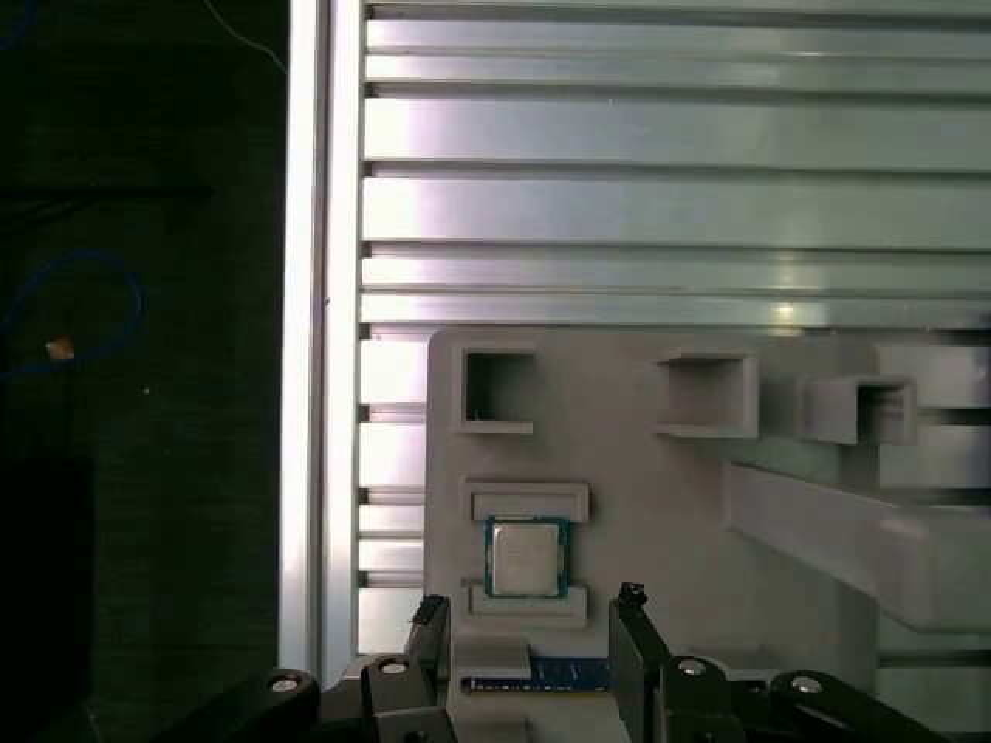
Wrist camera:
Prompt: would the chip at pixel 524,548 be more than 0.09 meters across
Response: no

Prompt: how far away is the chip at pixel 524,548 from the camera in this shot
I need it in metres.
Response: 0.277 meters

